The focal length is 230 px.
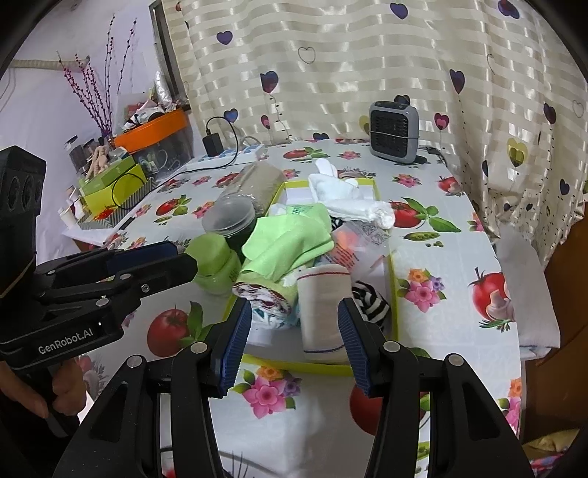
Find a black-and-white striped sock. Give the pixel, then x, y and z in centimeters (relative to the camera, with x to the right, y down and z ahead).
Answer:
(371,305), at (6.7, 5.0, 17.8)

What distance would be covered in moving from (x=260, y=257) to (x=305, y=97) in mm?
541

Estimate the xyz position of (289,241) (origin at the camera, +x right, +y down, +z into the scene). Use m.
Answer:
(-0.002, -0.004, 0.180)

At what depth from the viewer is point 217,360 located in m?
0.071

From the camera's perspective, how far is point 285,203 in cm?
36.6

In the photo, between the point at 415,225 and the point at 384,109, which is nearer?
the point at 415,225

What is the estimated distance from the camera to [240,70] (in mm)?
488

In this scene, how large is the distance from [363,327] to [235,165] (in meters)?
0.582

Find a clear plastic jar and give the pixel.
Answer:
[235, 216]

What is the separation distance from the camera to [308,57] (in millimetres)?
421

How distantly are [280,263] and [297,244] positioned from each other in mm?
23

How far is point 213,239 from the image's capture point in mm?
238

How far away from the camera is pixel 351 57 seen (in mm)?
407

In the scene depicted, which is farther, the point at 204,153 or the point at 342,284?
the point at 204,153

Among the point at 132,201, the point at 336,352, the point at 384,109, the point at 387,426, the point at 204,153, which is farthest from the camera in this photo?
the point at 204,153

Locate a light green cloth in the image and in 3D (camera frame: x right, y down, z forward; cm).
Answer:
(286, 242), at (-0.5, -0.3, 17.9)

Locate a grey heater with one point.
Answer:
(393,127)

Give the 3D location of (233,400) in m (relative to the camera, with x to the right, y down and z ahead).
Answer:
(-0.052, 0.136, 0.162)

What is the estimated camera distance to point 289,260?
0.178 meters

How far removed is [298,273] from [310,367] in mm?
77

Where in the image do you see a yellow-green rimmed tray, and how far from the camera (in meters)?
[389,279], 0.199 meters

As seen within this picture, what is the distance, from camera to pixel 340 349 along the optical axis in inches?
5.74
